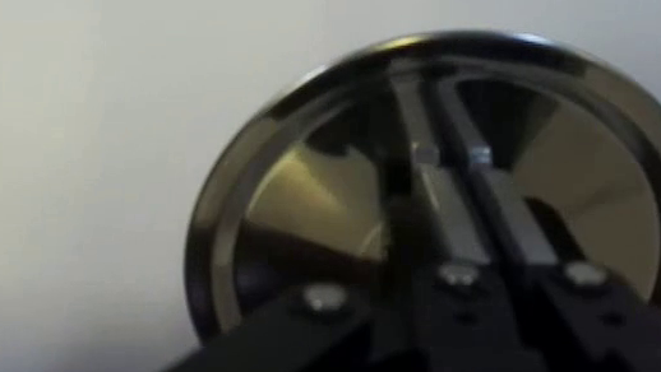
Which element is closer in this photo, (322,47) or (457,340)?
(457,340)

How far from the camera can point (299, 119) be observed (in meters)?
0.200

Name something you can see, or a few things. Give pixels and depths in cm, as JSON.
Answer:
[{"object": "lid", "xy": [301, 196], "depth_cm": 20.4}]

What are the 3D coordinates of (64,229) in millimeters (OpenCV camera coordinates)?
(-63, 10, 219)

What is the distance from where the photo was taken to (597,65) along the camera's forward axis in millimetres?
194

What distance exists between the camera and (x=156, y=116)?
216 millimetres

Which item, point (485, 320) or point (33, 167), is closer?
point (485, 320)

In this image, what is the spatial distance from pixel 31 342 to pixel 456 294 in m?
0.131

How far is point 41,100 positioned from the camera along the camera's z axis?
21.7 centimetres

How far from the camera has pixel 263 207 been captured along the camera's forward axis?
204 mm

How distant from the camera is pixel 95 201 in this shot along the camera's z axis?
21.8cm

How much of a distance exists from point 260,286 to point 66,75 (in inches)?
2.65

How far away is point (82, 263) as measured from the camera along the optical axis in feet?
0.720

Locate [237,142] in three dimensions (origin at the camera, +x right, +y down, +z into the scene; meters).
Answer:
(-0.020, -0.009, 0.199)

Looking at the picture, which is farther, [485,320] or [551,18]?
[551,18]

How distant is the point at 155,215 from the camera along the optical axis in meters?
0.218

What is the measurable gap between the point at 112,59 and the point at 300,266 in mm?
65

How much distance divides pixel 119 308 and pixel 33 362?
2.5cm
